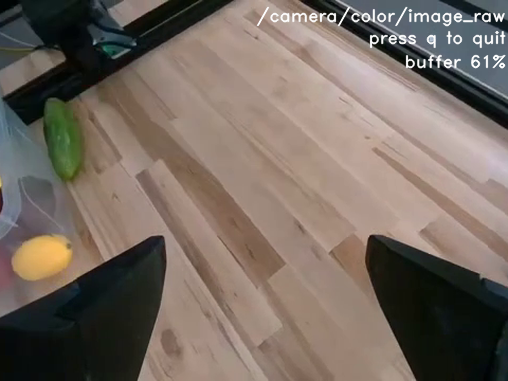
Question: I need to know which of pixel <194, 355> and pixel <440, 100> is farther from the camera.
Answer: pixel <440, 100>

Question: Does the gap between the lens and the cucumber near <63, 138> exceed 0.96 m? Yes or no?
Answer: no

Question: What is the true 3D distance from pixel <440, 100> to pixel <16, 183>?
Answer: about 0.513 m

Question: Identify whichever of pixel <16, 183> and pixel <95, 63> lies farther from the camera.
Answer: pixel <95, 63>

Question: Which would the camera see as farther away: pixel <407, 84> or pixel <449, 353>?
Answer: pixel <407, 84>

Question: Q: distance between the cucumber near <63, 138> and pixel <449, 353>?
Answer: about 0.529 m

